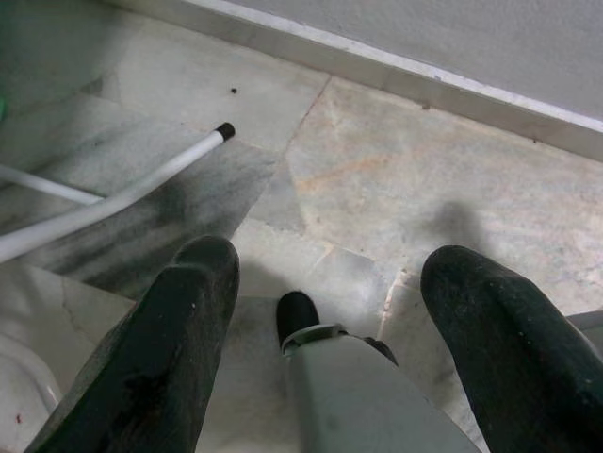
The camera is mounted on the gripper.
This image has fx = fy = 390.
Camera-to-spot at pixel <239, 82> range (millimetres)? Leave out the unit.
700

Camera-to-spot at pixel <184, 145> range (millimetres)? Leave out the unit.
688

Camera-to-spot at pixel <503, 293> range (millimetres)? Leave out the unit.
71

